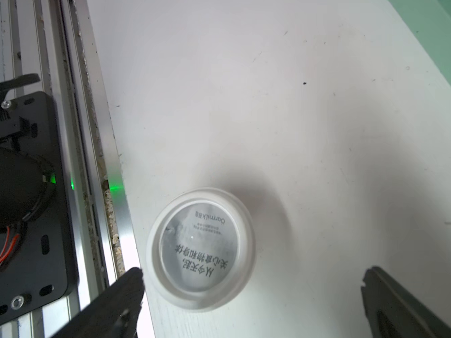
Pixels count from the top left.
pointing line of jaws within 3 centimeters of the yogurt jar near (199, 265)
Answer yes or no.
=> no
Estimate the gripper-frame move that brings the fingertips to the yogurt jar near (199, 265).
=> 3.3 centimeters left, 3.5 centimeters down, 3.3 centimeters forward
